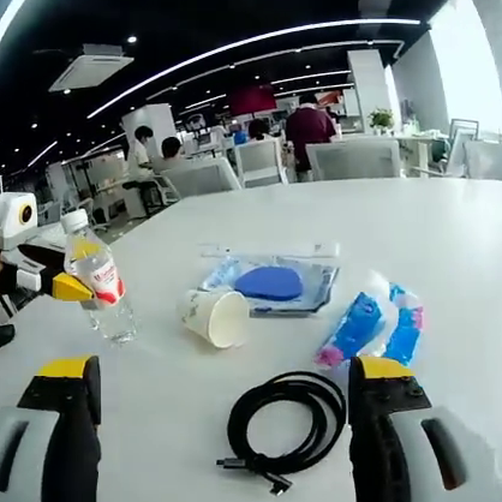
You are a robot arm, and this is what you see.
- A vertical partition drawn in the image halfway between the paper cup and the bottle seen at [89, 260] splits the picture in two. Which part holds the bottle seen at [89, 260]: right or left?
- left
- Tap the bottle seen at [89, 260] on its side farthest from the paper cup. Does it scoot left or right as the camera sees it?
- right
